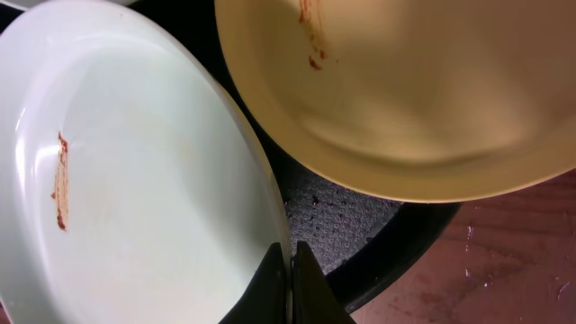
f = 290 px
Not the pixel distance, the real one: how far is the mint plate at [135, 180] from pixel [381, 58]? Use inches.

5.1 in

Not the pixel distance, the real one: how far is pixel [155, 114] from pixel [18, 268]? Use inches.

4.8 in

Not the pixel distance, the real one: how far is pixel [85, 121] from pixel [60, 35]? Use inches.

1.4 in

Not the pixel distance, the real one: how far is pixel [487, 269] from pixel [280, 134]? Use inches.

5.5 in

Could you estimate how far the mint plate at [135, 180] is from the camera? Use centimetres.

12.9 cm

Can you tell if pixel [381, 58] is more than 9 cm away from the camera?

Yes

